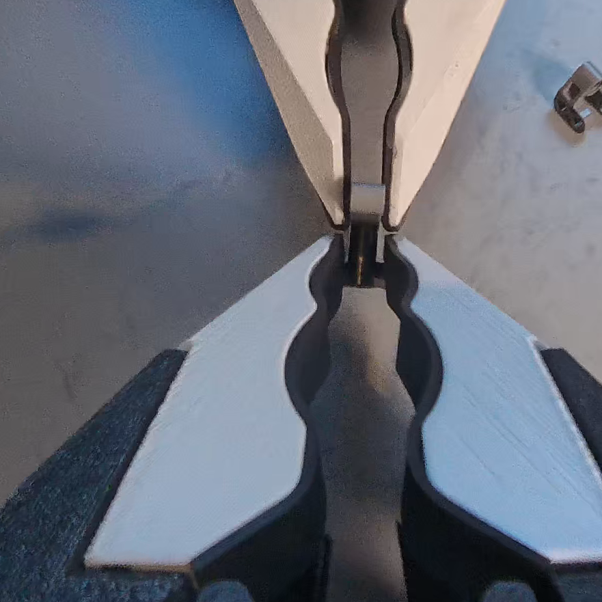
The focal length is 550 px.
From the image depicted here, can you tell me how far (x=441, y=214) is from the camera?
169 mm

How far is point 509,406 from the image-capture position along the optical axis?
0.080m

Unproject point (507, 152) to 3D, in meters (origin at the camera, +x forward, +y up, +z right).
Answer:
(0.174, 0.049, 0.070)

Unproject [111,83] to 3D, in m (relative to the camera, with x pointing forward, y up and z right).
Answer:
(0.196, 0.074, -0.062)

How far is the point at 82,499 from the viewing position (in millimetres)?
74

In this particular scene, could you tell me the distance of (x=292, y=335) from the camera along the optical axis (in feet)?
0.324

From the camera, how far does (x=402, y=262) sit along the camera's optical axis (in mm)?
119

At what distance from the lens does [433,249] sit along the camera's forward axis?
0.543 ft

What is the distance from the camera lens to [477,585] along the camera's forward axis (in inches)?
2.70

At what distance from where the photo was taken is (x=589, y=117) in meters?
0.174

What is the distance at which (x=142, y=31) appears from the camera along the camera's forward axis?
0.203 metres

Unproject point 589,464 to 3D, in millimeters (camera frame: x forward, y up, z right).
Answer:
(70, -22, 40)
